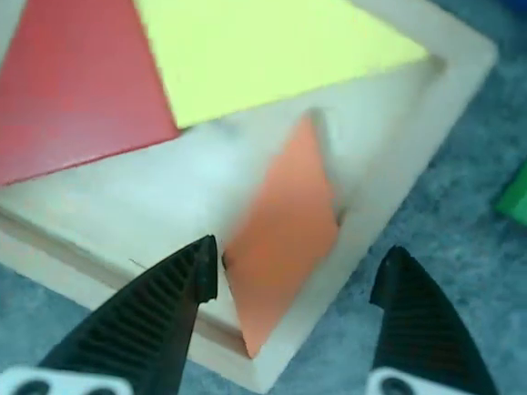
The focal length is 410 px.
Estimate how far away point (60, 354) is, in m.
0.080
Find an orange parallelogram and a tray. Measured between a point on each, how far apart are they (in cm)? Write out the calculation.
Orange parallelogram: at (287, 238), depth ~ 13.3 cm
Tray: at (454, 84), depth ~ 11.7 cm
Offset across the image ~ 6.4 cm
Depth offset = 13.3 - 11.7 = 1.6 cm
Straight-line distance = sqrt(offset across the image**2 + depth offset**2) = sqrt(6.4**2 + 1.6**2) = 6.6 cm
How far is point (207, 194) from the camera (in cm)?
13.3
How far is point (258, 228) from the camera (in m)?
0.133
